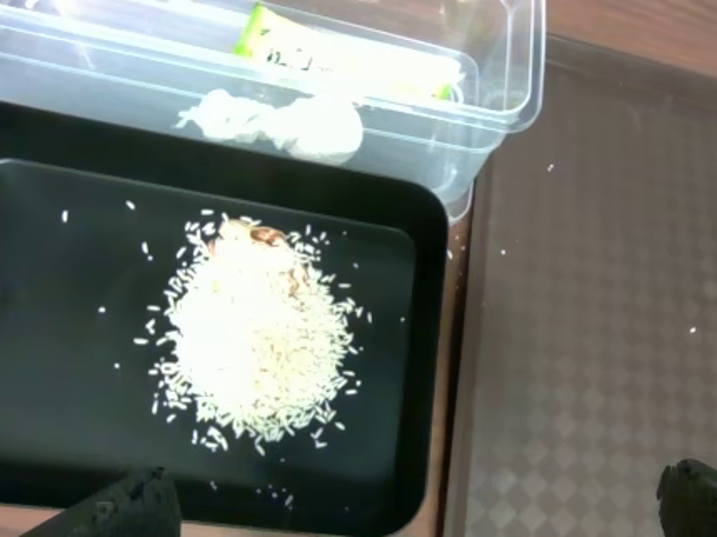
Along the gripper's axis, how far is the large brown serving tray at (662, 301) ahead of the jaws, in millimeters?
252
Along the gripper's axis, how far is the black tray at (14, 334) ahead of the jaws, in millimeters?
167
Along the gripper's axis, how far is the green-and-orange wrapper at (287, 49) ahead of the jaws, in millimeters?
314
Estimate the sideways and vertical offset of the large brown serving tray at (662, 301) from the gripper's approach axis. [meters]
0.164 to the right, then 0.086 down
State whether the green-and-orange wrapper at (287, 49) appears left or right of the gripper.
left
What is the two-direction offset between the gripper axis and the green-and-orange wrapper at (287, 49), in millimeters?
83 to the left, then 65 up
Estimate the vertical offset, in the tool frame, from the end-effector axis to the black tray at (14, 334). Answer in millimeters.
64 down
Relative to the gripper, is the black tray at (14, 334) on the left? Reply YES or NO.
YES
